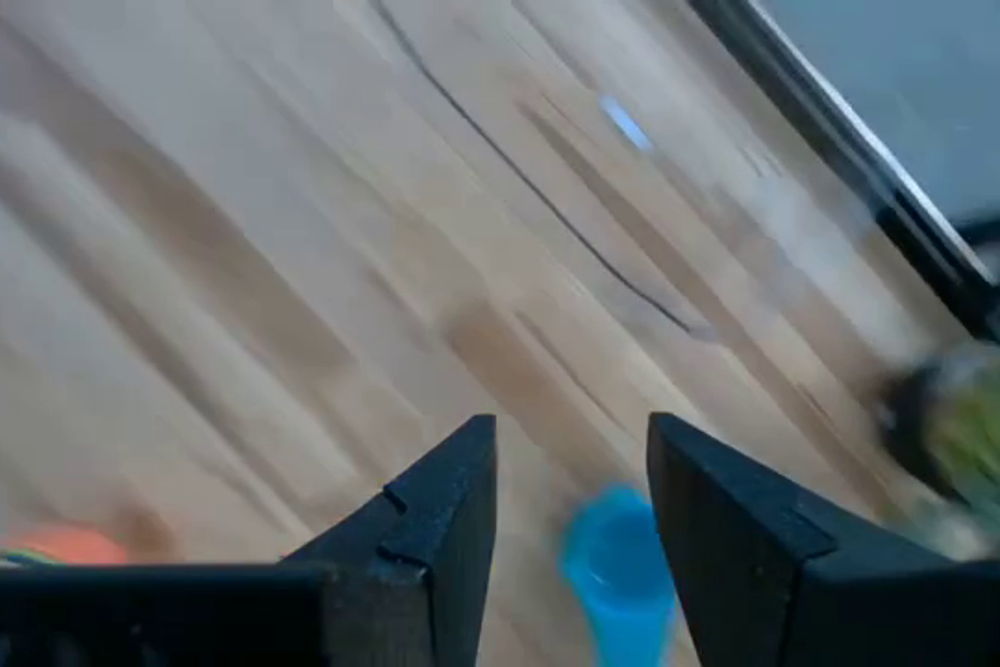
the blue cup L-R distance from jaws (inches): right by 1.7
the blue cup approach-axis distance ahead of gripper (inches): 7.4
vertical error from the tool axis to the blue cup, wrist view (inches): down by 7.6
